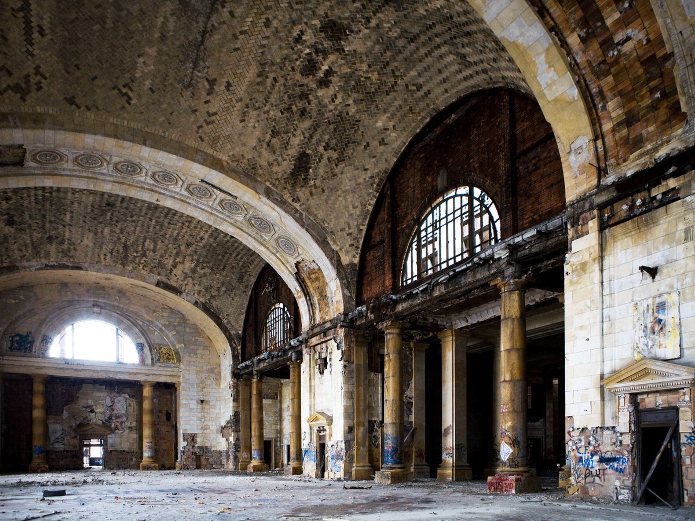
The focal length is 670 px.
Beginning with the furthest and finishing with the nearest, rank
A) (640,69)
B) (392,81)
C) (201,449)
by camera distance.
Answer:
1. (201,449)
2. (392,81)
3. (640,69)

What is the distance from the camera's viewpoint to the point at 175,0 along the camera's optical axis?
49.2 feet

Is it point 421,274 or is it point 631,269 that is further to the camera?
point 421,274

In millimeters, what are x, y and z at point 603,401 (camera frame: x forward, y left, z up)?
(10953, -4188, -2310)

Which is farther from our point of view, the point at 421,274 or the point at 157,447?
the point at 157,447

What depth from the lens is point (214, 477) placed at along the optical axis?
2247cm

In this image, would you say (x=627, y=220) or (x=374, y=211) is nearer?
(x=627, y=220)

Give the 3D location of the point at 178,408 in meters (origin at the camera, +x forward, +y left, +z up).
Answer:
(31.28, 7.90, -6.92)

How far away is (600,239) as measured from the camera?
1148 cm

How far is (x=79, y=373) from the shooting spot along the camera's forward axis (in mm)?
29594

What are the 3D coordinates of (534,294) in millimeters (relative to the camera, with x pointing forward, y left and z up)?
(16859, -4723, -869)

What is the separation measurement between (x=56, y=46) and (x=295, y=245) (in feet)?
30.8

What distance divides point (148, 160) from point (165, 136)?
1.06 metres

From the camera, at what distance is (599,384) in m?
11.0

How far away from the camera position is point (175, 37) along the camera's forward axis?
15844mm

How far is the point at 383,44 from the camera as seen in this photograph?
628 inches

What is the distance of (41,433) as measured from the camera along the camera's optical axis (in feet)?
92.8

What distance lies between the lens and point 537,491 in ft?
43.4

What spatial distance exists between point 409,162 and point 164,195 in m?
7.88

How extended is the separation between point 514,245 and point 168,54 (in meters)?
9.39

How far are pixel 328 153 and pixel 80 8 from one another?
25.1ft

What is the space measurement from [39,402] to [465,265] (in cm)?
2141

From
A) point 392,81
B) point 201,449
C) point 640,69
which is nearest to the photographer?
point 640,69
